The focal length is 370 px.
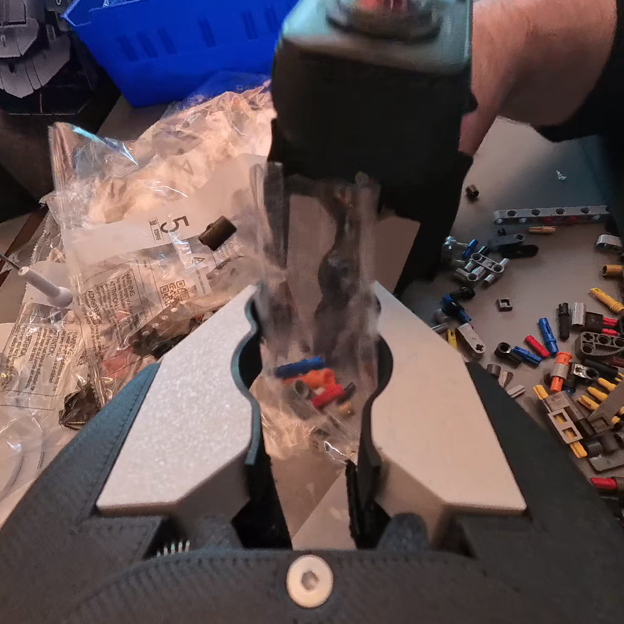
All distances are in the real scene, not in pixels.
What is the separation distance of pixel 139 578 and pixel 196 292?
205 mm

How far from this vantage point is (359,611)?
4.5 cm

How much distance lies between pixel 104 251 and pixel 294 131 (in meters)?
0.22

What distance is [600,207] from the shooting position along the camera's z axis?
0.857ft

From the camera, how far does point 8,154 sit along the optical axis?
0.36 metres

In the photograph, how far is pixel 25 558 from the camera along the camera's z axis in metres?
0.05

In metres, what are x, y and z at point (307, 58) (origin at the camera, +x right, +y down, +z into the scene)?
(-0.001, -0.051, 0.077)

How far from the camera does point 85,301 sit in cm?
24.6

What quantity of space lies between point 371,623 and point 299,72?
0.311 ft

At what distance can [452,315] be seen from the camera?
24.6 centimetres

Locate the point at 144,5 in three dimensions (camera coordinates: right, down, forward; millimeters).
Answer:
(-164, -300, 374)

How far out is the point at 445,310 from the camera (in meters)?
0.24

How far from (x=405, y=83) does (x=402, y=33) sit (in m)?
0.01

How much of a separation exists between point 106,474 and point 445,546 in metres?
0.06

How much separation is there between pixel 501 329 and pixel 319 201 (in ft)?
0.62

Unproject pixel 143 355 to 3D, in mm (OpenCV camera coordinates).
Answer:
(-107, 28, 235)

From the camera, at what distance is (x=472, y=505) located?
0.06m

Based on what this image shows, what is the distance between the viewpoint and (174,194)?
300mm
